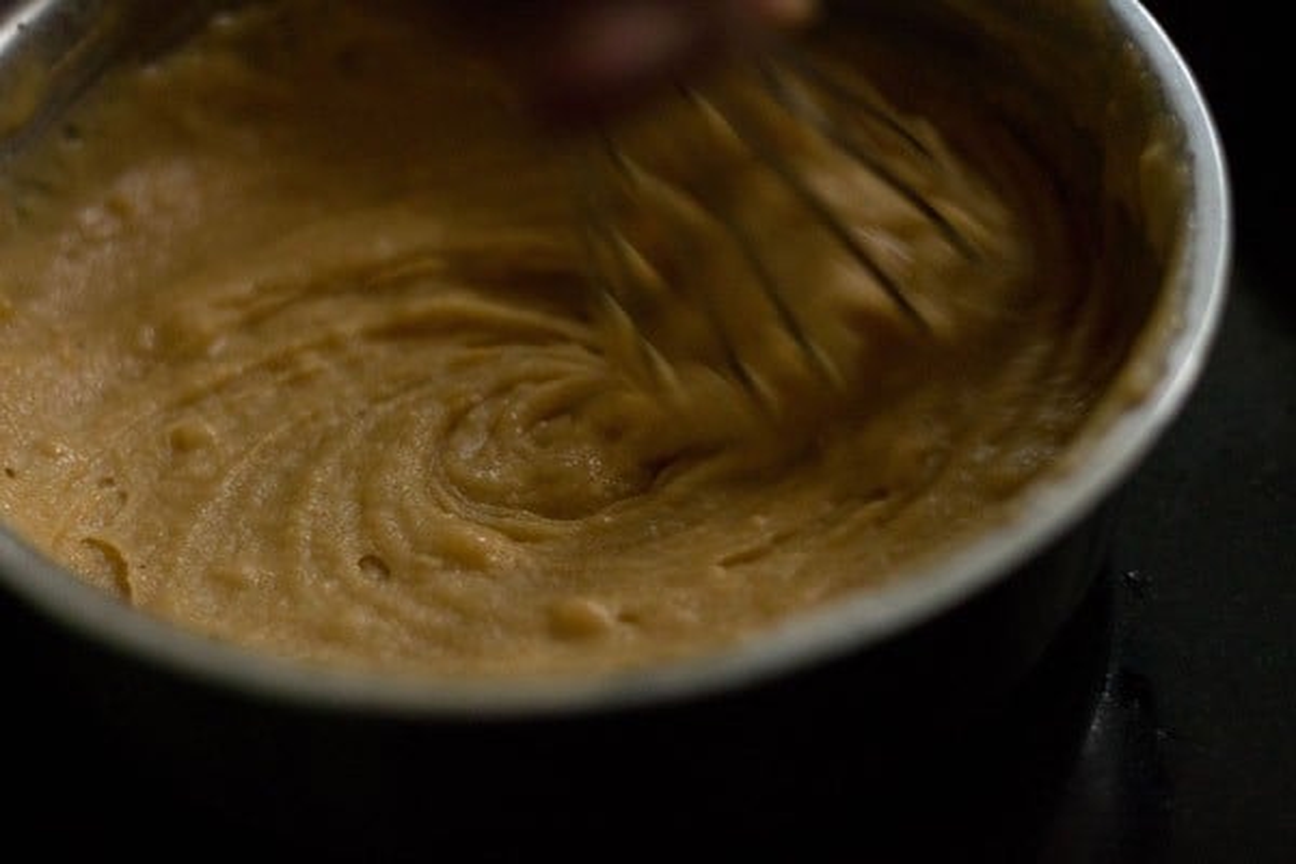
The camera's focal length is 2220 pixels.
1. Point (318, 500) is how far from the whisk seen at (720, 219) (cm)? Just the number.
8.2
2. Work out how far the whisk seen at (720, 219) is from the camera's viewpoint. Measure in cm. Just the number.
37.3
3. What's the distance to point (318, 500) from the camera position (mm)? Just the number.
363
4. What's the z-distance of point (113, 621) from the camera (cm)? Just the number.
28.6
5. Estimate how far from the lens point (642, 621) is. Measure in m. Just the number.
0.322
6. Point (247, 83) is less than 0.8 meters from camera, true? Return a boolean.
true
